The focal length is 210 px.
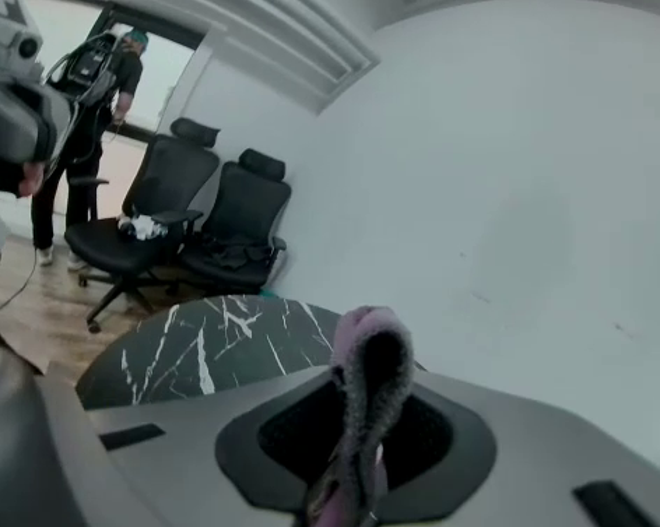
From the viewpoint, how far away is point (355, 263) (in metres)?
0.93

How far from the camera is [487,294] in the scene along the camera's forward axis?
0.50 metres

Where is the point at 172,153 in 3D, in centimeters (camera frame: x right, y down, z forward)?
(-95.0, -64.5, 104.4)

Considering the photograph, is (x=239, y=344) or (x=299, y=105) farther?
(x=299, y=105)

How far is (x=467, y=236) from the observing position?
0.57 m

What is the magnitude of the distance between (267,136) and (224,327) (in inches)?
57.11

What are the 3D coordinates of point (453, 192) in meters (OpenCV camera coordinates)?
(0.419, -0.248, 0.626)

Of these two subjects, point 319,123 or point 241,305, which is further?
point 319,123

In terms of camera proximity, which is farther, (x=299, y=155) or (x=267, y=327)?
(x=299, y=155)

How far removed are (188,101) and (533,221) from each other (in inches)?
73.68

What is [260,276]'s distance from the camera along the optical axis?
48.86 inches

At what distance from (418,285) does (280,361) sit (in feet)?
1.65

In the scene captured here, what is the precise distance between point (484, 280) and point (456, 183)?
1.137 ft

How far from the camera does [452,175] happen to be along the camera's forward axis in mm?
636

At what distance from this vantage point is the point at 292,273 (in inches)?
52.12

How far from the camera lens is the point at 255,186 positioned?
4.610ft

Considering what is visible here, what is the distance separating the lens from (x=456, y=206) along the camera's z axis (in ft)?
2.02

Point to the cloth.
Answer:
[374,344]
